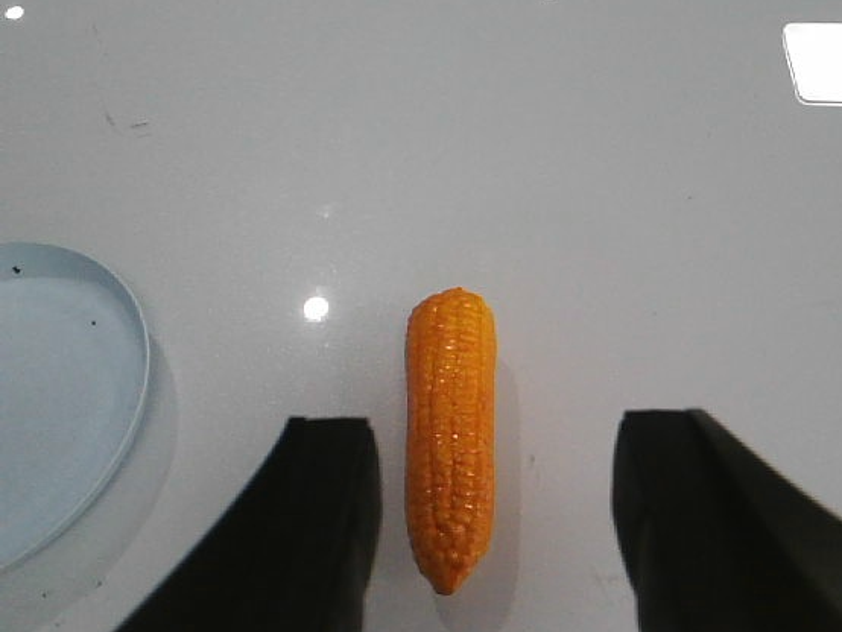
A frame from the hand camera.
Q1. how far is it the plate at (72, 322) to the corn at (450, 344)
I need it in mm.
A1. A string stretched from the plate at (72, 322) to the corn at (450, 344) would measure 213 millimeters.

